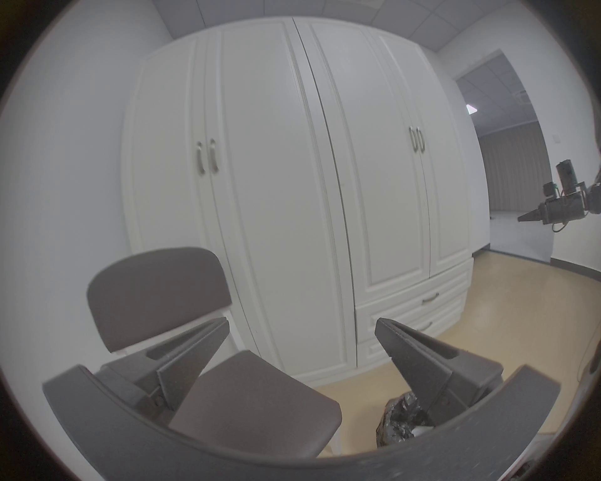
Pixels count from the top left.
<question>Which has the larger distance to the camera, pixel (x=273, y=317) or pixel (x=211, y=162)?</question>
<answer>pixel (x=273, y=317)</answer>
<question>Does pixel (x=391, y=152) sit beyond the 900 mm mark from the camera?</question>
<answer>no</answer>
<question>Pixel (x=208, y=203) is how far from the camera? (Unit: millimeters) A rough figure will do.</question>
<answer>about 461 mm</answer>
